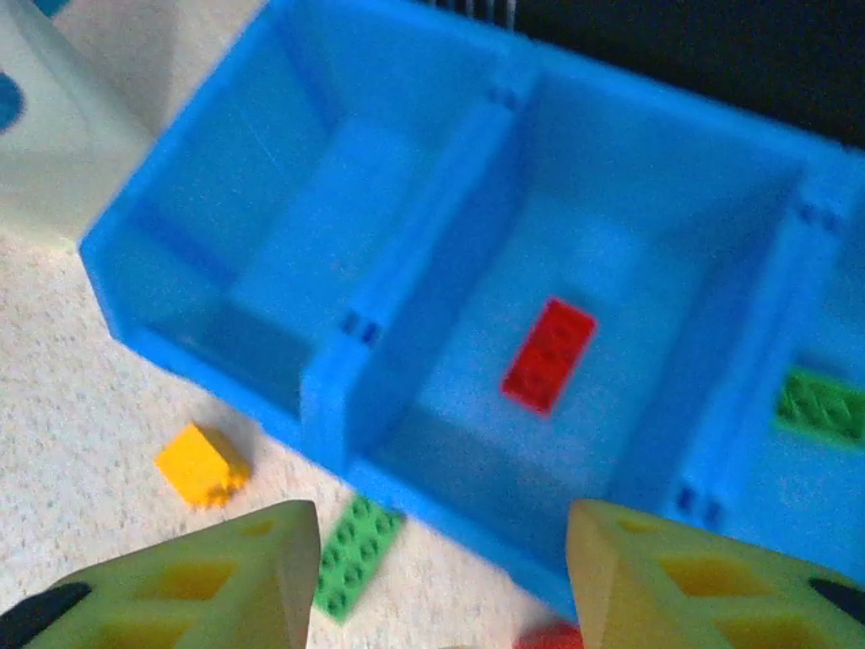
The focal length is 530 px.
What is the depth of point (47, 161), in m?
0.338
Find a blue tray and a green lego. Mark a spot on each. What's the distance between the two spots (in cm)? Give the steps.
Blue tray: pixel (338, 249), depth ≈ 36.9 cm
Green lego: pixel (825, 409), depth ≈ 27.9 cm
Difference in the image plane ≈ 29.2 cm
Depth difference = 36.9 - 27.9 = 9.0 cm
Distance = √(difference in the image plane² + depth difference²) = √(29.2² + 9.0²) = 30.6 cm
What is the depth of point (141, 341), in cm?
30.6
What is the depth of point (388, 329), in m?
0.234
